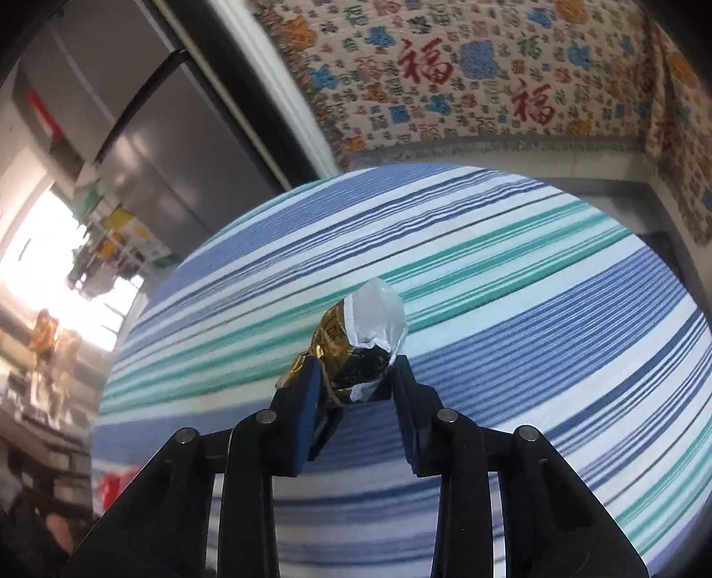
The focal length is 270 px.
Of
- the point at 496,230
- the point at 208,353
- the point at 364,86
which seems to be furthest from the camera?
the point at 364,86

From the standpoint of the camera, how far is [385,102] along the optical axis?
528mm

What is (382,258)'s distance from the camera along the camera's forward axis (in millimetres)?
192

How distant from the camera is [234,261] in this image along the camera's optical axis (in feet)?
0.855

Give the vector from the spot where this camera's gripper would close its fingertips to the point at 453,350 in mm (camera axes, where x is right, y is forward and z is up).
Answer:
(53, 10, 6)

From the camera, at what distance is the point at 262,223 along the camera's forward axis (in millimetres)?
278

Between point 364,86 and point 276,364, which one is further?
point 364,86

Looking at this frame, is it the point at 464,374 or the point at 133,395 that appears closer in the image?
the point at 464,374

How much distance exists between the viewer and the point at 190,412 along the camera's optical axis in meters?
0.177

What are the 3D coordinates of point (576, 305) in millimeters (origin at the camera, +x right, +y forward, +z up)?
(131, 121, -7)

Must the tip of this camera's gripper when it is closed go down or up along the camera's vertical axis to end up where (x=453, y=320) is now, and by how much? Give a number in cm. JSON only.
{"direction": "up", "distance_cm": 2.1}

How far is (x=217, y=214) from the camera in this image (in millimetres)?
895

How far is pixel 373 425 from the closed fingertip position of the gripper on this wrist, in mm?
34

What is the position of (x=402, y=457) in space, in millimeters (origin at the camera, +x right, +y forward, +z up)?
(25, 118, -81)

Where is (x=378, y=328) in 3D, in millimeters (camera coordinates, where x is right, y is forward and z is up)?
(10, 109, -14)

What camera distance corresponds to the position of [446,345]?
14.2cm

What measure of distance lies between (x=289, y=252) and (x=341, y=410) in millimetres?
150

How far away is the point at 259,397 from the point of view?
6.51 inches

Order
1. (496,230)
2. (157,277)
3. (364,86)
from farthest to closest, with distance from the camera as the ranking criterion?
(157,277)
(364,86)
(496,230)

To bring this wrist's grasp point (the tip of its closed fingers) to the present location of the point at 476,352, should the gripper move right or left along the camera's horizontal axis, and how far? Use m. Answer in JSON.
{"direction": "right", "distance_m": 0.064}

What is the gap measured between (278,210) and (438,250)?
184 mm

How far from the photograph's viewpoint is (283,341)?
18.3 cm

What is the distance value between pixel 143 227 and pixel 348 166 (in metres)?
1.130

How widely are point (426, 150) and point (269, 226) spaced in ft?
1.776

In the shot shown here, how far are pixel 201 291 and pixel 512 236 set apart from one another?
0.941 ft

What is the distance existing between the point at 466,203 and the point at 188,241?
125.5cm

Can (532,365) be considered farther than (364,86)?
No
